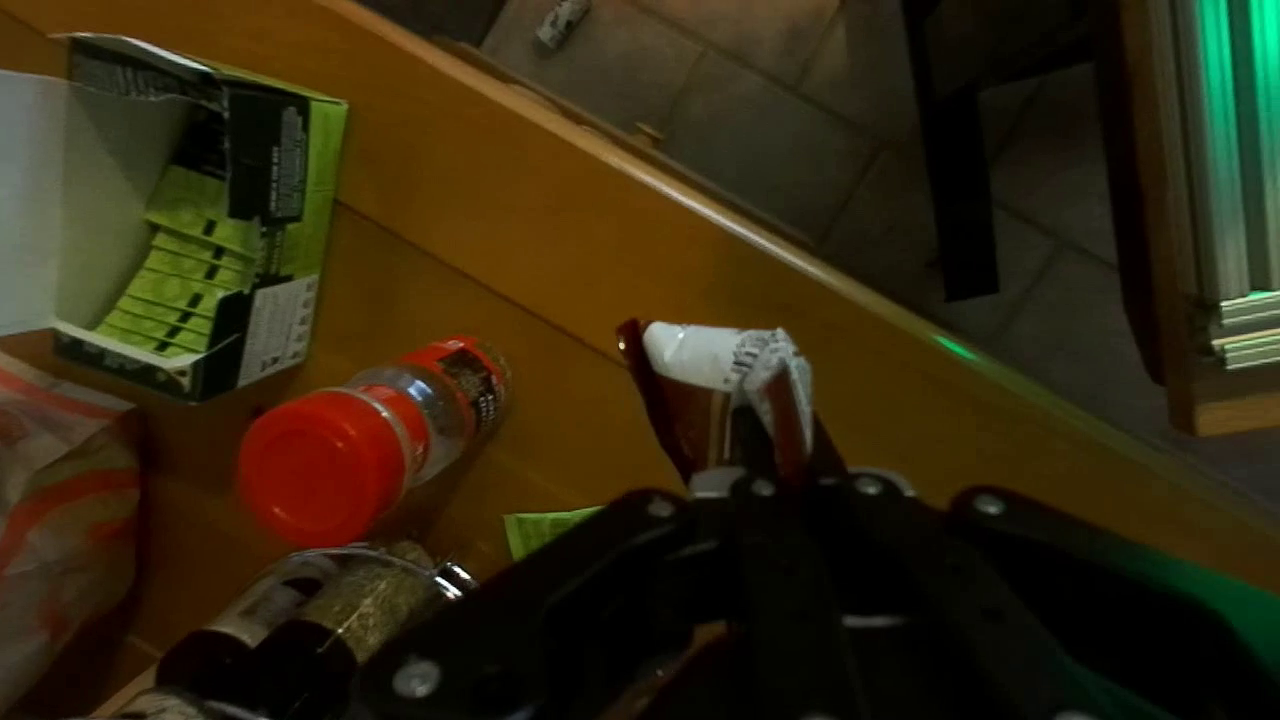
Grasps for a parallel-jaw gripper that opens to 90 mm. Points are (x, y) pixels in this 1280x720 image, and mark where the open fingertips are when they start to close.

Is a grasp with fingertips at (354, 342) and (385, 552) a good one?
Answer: Yes

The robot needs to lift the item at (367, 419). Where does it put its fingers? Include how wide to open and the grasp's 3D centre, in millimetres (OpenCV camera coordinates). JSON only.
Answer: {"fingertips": [[304, 366], [407, 535]], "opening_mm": 75, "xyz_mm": [-110, 33, 281]}

